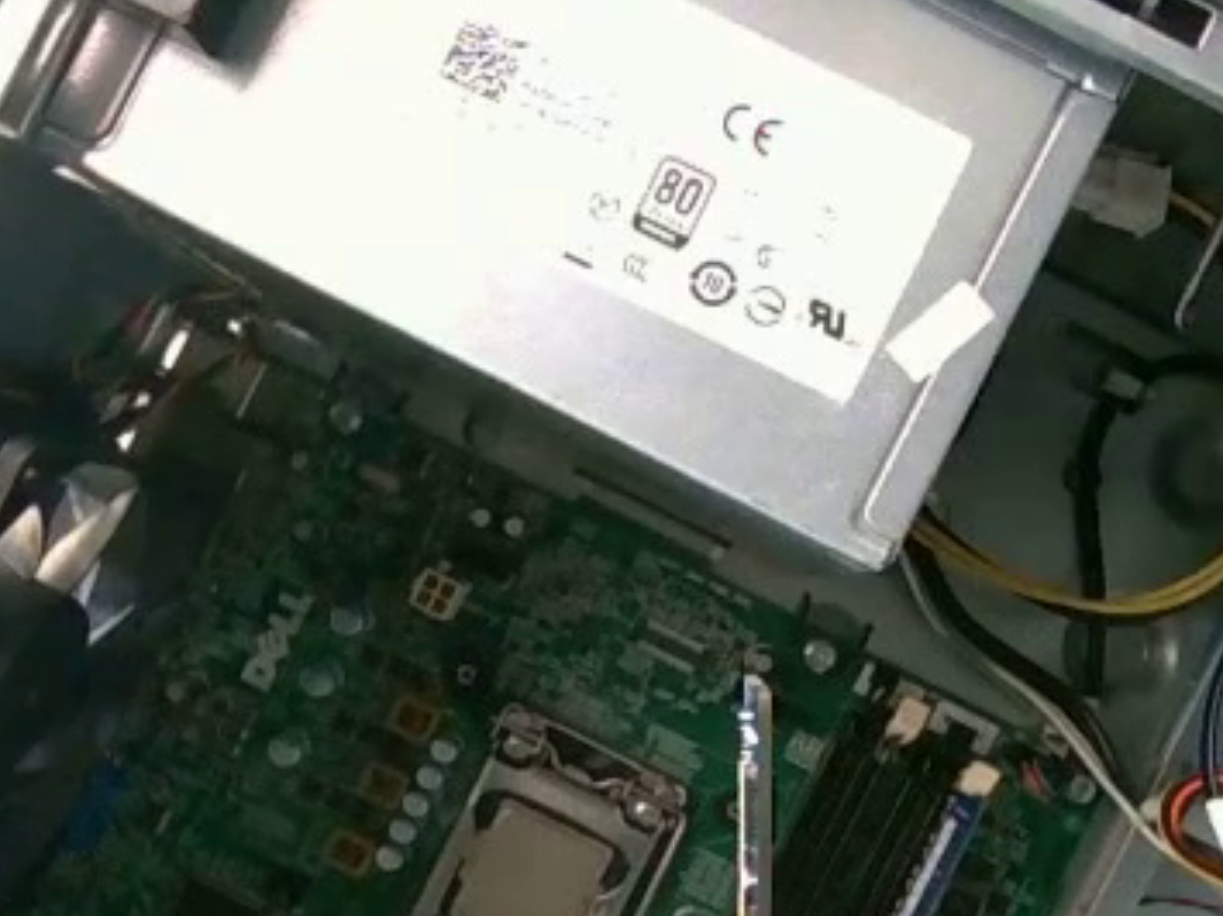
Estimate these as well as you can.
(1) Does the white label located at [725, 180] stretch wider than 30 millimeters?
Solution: Yes.
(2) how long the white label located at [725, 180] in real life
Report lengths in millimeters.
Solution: 75 millimeters.
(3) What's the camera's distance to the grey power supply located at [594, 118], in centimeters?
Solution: 19.7 centimeters.
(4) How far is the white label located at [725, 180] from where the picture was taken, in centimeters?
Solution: 19.7 centimeters.
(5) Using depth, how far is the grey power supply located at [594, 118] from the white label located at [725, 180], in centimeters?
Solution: 2.1 centimeters.
